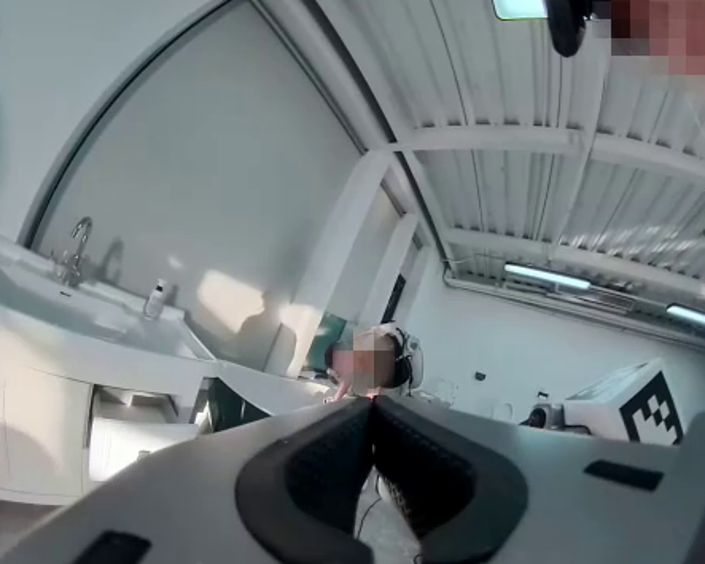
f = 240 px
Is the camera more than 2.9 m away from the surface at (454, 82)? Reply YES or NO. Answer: NO.
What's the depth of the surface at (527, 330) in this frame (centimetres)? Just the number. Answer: 326.8
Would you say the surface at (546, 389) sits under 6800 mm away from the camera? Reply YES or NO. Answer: YES.
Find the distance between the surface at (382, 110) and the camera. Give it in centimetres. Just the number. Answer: 165.4
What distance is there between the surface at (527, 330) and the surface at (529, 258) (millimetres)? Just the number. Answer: 1284
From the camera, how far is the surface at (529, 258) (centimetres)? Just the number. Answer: 278.2
